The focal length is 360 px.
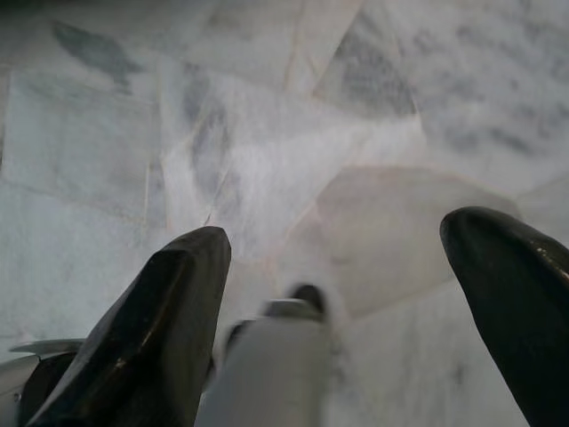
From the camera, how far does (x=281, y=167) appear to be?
0.661 metres

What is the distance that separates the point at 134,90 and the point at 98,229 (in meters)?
0.282

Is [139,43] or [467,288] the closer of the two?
[467,288]

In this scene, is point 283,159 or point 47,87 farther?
point 47,87

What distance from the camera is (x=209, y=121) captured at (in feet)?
2.229

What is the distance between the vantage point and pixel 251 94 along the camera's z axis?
673 mm

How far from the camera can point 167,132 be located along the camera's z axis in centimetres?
68.8

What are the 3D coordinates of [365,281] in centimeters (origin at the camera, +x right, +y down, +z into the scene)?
(14.5, 12.7, 63.9)

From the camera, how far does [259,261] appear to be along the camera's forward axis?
25.91 inches

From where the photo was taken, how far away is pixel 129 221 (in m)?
0.689

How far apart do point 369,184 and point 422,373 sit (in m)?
0.343

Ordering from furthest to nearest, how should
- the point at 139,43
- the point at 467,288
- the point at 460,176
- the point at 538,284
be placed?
the point at 139,43
the point at 460,176
the point at 467,288
the point at 538,284

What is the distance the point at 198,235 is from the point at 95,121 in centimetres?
74.2

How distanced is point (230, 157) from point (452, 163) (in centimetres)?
40.1

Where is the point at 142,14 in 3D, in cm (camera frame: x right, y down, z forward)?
(-29.7, -41.0, 75.2)

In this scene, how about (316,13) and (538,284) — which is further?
(316,13)

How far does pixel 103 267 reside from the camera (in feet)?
2.271

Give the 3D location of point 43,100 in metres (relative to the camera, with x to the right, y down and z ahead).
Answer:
(-0.511, -0.231, 0.760)

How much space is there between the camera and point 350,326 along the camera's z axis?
0.639 metres

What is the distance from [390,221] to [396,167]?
0.315ft

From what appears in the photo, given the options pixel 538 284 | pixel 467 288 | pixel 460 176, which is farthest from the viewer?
pixel 460 176

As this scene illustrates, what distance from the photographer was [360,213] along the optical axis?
2.116 ft

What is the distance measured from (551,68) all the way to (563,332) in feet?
2.491
